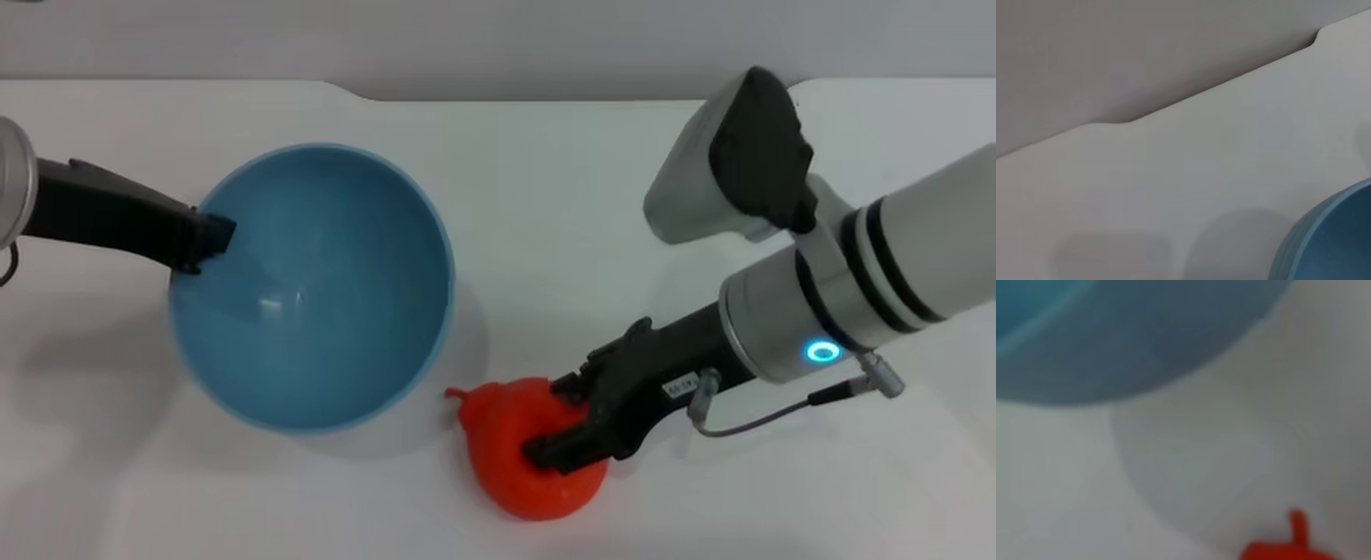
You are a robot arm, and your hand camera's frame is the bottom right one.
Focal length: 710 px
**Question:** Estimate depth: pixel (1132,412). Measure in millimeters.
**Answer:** Around 283mm

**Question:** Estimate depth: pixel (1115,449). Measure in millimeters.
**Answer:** Around 275mm

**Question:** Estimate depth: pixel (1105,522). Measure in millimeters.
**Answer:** Around 258mm

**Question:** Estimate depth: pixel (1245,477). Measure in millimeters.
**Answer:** Around 256mm

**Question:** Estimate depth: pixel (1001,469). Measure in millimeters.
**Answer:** Around 281mm

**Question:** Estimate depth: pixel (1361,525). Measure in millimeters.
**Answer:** Around 237mm

